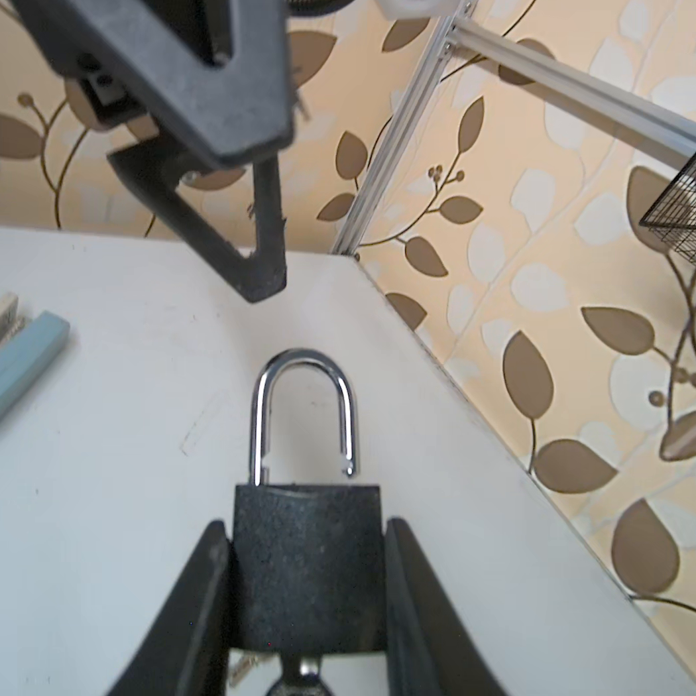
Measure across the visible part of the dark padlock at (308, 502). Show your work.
Physical size ≈ 3.1 cm
Endpoints: (234, 502), (380, 502)
Size in the image = 380 - 234 = 146 px
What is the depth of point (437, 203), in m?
0.786
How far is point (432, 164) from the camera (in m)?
0.799
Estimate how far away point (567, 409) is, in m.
0.602
